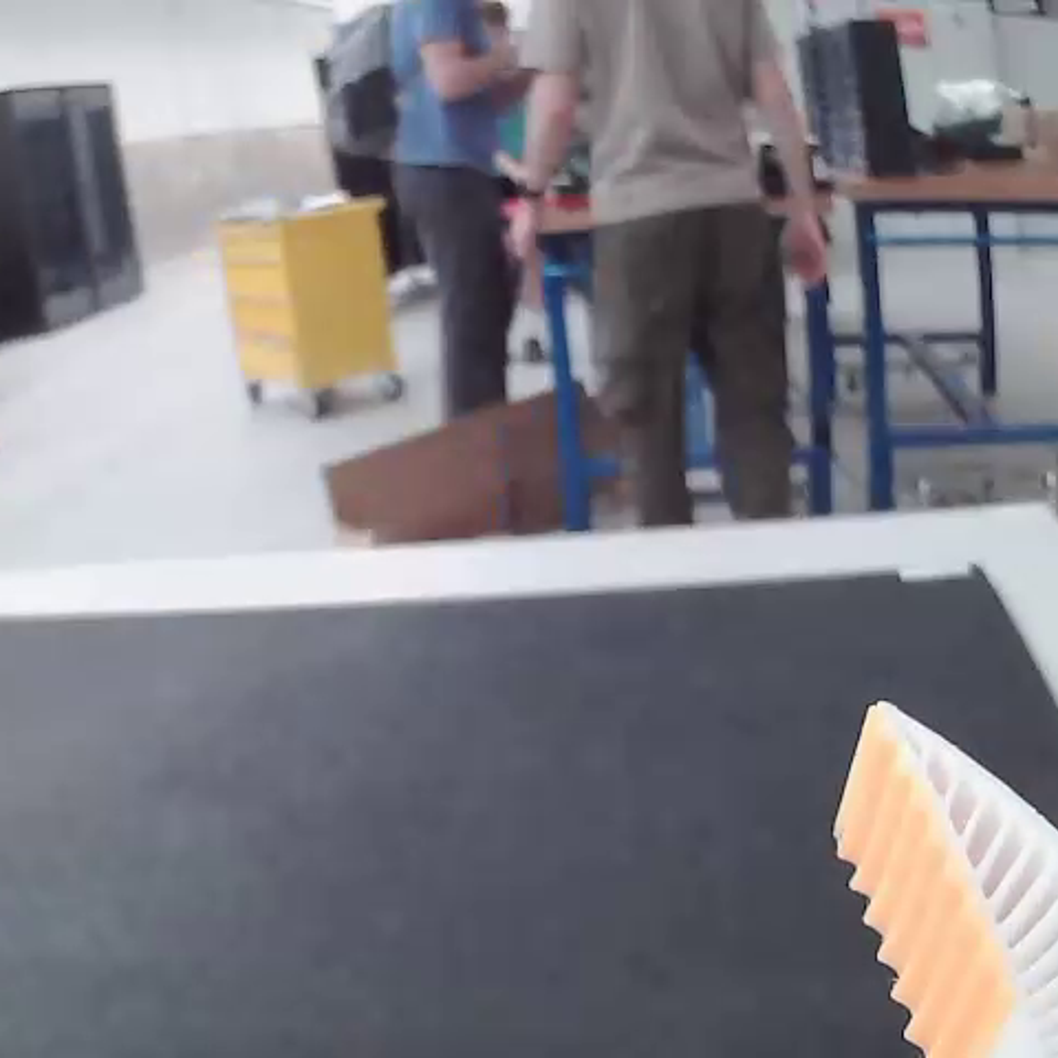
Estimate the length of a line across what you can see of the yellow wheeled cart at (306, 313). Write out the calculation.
Actual span ~ 68.0 cm
Endpoints: (234, 324), (388, 301)
Span in pixels = sqrt((388 - 234)**2 + (324 - 301)**2) = 156 px
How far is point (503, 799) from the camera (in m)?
0.715
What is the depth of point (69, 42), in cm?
796.8
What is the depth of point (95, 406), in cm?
583.1
